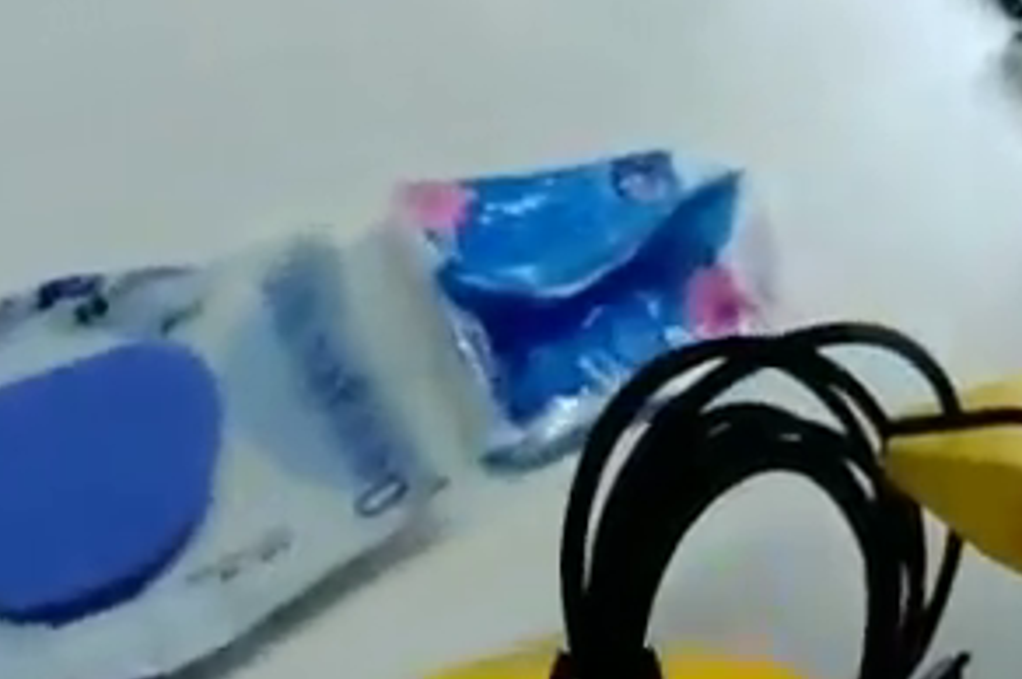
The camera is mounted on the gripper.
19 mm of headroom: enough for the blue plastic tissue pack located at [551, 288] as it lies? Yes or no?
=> no
